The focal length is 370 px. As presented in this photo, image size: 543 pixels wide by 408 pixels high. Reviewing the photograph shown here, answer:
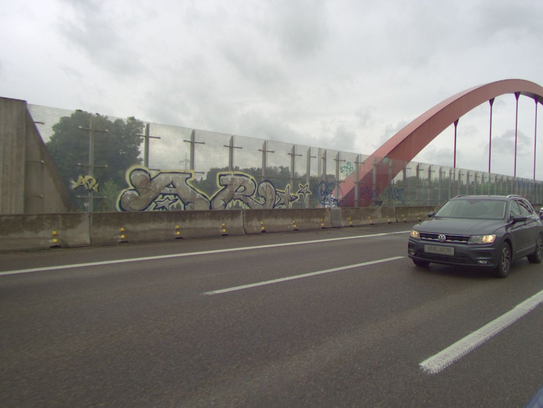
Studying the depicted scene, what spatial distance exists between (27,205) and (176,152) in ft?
17.6

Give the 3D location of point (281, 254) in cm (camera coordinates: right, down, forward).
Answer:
(26, 129, 980)

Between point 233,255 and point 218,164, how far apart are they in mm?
6962

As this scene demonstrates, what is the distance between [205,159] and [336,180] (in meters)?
8.54

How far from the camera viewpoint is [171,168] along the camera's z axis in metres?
14.4

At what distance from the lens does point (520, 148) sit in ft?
161

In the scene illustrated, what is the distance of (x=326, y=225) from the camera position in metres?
18.8

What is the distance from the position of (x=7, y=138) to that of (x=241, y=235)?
8.36m

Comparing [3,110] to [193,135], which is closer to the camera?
[3,110]

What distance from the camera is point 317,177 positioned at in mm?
20151

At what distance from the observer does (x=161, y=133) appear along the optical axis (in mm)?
14070

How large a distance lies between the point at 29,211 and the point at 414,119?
28.7 m

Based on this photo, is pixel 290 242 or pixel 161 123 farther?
pixel 161 123

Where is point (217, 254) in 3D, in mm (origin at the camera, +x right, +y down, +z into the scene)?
(-1426, 1279, 9726)

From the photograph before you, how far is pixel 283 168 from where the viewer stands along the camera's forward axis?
60.2ft

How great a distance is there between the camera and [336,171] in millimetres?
20981

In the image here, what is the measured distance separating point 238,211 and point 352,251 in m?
6.09

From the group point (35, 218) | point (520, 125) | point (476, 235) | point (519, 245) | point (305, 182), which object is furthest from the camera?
point (520, 125)

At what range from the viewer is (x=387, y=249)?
36.0 feet

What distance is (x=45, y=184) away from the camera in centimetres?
1176

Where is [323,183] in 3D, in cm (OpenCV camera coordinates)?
(288, -108, 2038)

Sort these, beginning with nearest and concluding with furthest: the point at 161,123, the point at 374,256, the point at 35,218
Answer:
1. the point at 374,256
2. the point at 35,218
3. the point at 161,123
